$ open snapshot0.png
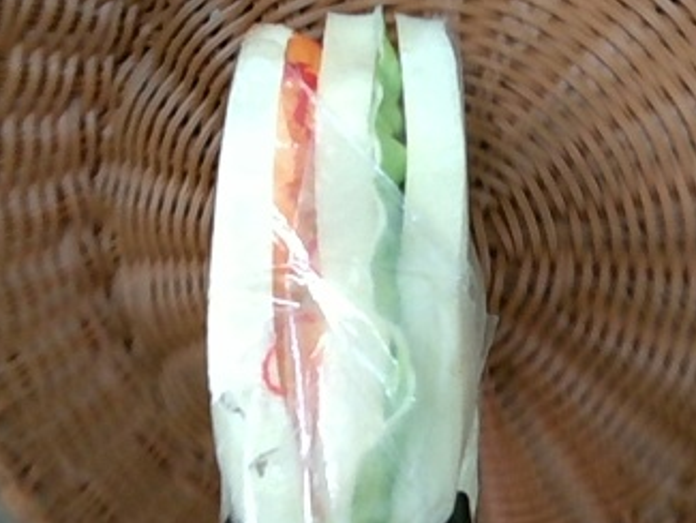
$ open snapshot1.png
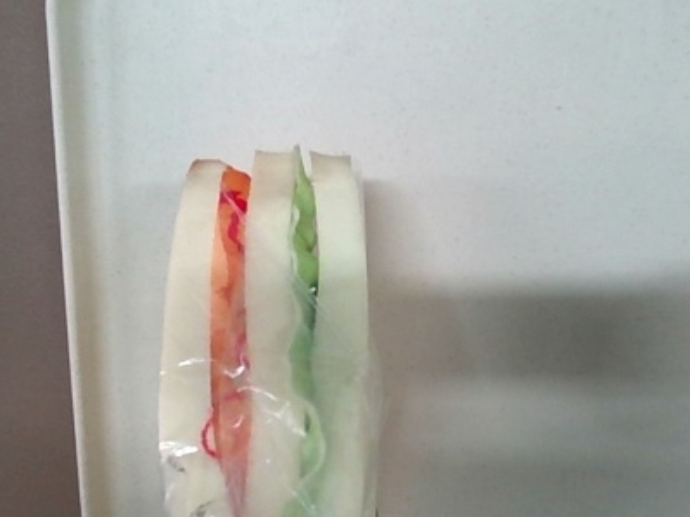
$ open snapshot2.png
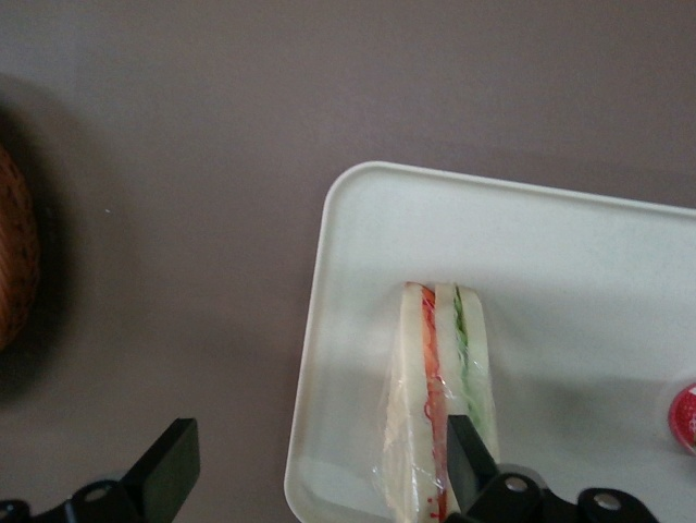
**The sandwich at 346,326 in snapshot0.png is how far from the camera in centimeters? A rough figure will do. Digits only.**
15

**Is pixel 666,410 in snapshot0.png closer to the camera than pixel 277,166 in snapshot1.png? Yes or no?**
no

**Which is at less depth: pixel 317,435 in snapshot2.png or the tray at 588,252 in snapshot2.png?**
tray at 588,252 in snapshot2.png

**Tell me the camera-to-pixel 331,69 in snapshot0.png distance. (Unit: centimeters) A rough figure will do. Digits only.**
18

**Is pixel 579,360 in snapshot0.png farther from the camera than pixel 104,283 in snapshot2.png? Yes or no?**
no

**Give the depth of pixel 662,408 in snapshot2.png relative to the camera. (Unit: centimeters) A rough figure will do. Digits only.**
25

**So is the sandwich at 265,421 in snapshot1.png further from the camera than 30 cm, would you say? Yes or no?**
no

